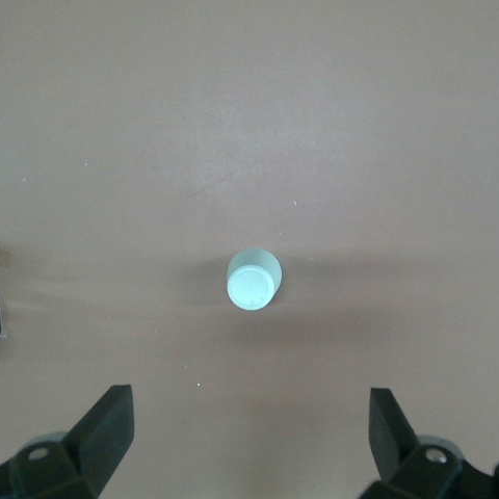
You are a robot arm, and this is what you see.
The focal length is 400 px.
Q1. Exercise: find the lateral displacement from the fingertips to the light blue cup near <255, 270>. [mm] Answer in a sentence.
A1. The off-center distance of the light blue cup near <255, 270> from the gripper centerline is 18 mm left.

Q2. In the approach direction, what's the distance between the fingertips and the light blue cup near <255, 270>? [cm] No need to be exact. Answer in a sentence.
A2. The approach-axis offset between the TCP and the light blue cup near <255, 270> is 31 cm.

